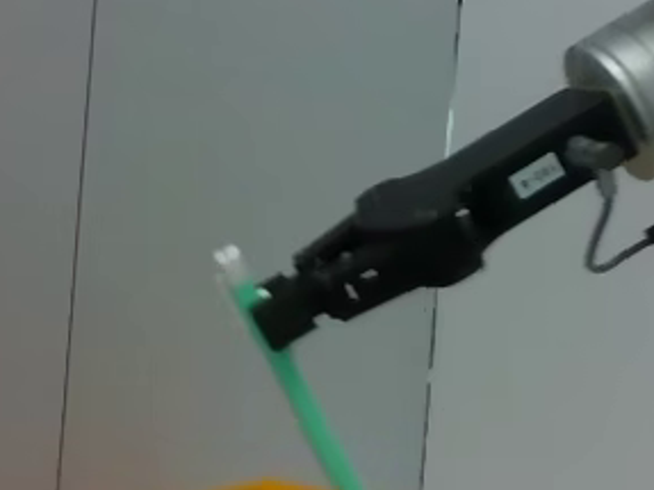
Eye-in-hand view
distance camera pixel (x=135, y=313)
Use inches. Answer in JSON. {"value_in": 28.9}
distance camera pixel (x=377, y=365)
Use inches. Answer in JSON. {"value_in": 38.1}
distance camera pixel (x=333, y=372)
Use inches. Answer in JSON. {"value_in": 36.1}
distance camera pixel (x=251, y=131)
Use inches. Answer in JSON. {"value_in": 32.1}
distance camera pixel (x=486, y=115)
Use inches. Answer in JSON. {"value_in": 40.3}
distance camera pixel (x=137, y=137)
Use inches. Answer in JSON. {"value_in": 28.6}
